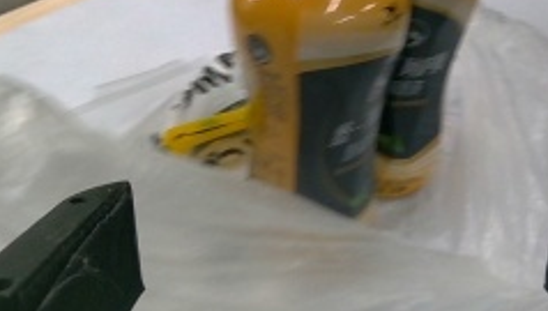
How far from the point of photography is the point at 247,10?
0.517 ft

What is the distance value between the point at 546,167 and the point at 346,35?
0.189 meters

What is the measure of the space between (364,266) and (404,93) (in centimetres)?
8.2

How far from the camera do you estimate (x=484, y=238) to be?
0.792ft

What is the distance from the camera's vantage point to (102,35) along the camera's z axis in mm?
399

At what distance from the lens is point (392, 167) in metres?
0.245

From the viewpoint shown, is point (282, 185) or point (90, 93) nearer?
point (282, 185)

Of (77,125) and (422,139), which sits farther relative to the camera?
(77,125)

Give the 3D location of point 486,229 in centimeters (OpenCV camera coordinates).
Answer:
(10.8, 3.7, 24.6)

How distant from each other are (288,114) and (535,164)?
0.179m

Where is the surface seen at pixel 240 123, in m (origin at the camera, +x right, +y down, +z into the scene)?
(-0.018, -0.018, 0.277)

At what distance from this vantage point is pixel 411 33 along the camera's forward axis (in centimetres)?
20.1

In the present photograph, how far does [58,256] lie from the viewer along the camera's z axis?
7.3 centimetres

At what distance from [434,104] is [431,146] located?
0.025 m

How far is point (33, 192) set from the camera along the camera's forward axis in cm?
27.3

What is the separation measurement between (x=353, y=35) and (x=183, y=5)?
0.313 metres

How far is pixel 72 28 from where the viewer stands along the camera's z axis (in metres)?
0.409

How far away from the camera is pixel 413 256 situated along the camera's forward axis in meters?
0.234

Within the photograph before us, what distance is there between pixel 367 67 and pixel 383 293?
0.109 meters

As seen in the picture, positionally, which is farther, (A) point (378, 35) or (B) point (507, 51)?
(B) point (507, 51)

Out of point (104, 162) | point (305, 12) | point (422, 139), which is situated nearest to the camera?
point (305, 12)

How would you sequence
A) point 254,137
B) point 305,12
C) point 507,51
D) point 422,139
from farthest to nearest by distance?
point 507,51
point 422,139
point 254,137
point 305,12

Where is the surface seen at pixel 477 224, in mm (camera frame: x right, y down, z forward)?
(104, 35, 248)
